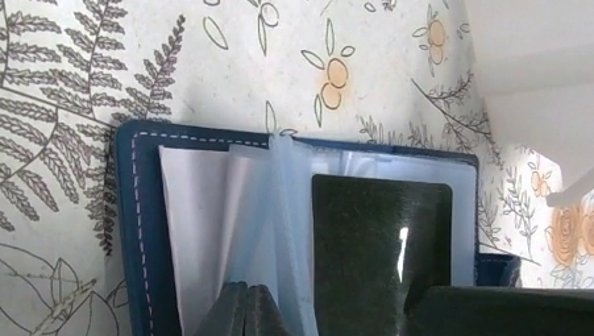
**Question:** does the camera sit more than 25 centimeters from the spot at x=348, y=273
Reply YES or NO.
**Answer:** NO

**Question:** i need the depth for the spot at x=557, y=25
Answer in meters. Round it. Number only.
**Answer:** 0.21

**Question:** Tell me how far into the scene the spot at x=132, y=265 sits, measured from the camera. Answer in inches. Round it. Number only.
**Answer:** 5

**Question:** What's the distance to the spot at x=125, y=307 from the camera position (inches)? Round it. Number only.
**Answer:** 5

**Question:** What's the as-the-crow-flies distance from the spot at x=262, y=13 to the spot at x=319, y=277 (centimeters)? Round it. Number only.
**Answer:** 8

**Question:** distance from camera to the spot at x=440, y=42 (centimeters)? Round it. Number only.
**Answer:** 23

